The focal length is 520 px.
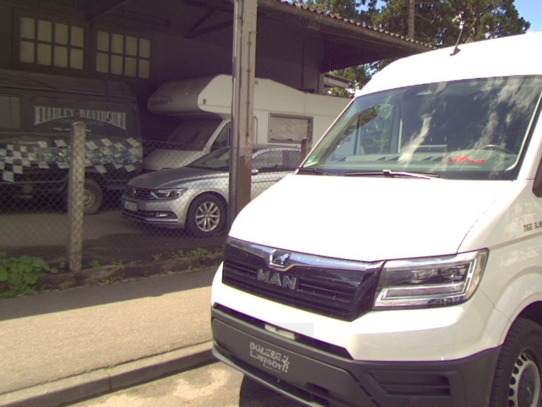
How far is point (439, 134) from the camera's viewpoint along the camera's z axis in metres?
4.46

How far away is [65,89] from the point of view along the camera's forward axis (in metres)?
9.35

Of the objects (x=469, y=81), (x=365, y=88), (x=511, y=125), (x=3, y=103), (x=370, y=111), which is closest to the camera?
(x=511, y=125)

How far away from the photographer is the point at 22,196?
29.9 feet

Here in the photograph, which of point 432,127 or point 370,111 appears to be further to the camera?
point 432,127

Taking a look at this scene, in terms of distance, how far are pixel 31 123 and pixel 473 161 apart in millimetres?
7930

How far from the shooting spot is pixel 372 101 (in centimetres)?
441

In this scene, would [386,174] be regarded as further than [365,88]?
No

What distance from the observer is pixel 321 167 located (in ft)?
12.5

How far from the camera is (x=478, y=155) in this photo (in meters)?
3.14

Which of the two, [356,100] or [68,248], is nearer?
[356,100]

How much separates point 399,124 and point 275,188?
192 cm

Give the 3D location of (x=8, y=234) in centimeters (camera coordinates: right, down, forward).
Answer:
(-368, 40, 755)

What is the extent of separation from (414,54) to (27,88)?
7.05 meters

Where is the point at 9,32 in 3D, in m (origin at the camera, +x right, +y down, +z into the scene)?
(-5.43, -3.45, 10.87)

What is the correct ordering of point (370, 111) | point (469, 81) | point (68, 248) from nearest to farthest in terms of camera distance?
point (469, 81)
point (370, 111)
point (68, 248)

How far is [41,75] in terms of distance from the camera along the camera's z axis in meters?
9.20

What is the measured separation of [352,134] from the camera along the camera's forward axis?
436 centimetres

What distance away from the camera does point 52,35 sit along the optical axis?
448 inches

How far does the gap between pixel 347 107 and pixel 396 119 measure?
66 cm

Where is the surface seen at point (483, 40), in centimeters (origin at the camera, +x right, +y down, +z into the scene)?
(169, -125, 398)

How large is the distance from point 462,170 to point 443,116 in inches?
72.0

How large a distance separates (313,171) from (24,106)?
685 cm
